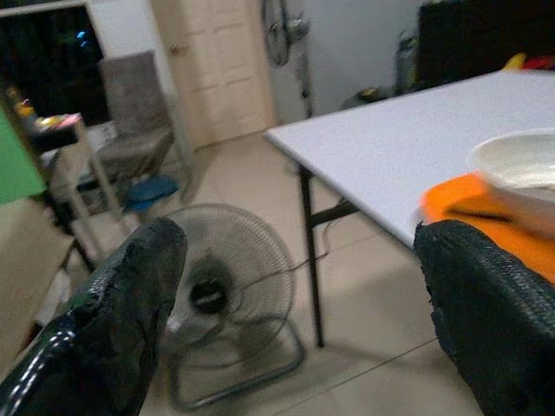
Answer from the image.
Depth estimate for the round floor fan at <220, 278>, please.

0.873 metres or so.

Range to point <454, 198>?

It's about 0.359 metres away.

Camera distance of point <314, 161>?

About 0.592 metres.

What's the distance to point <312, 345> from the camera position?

That's 1.041 metres.

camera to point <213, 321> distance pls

Approximately 0.875 metres.

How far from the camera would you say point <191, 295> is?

I'd say 0.839 metres.

